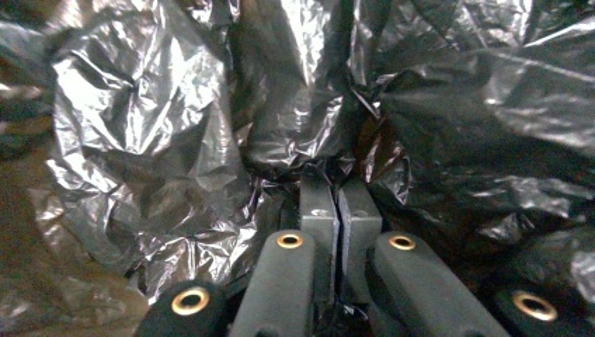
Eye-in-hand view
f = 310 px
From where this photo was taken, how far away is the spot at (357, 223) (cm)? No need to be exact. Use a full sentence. Seen from the camera, the spot at (357, 223) lies at a depth of 8cm.
